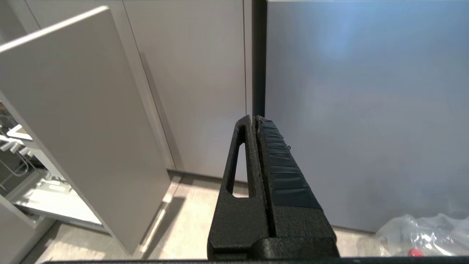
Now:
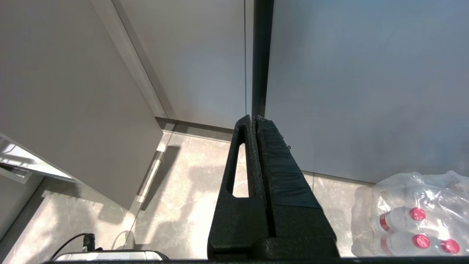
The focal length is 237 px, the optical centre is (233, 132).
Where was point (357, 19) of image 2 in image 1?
[326, 78]
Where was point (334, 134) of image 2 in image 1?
[326, 177]
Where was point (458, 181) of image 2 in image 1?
[448, 222]
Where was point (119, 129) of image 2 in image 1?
[135, 171]
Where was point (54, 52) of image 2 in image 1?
[101, 102]
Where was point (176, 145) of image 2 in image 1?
[181, 196]
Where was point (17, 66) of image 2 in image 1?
[76, 108]
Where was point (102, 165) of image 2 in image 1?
[116, 202]
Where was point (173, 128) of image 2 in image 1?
[179, 180]
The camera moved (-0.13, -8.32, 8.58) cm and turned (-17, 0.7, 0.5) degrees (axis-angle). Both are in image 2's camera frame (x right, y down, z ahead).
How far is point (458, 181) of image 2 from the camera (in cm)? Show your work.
Same point in image 1: (448, 222)
Lens distortion: too large to triangulate
Depth ~ 60.0 cm
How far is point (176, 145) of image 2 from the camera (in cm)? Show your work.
Same point in image 1: (181, 196)
Lens distortion: small
With the camera's turn undone = (181, 196) rotated by (17, -0.7, -0.5) degrees = (180, 125)
Parallax in y = 125 - 145 = -20 px
Pixels from centre = 125 - 132 = -7 px
Depth = (focal length * move down - pixels from centre * move ahead) / parallax = (237 * (-8.32) - (-7) * 8.58) / (-20) = (-1971.84 - (-60.06)) / (-20) = -1911.78 / (-20) = 95.6 cm
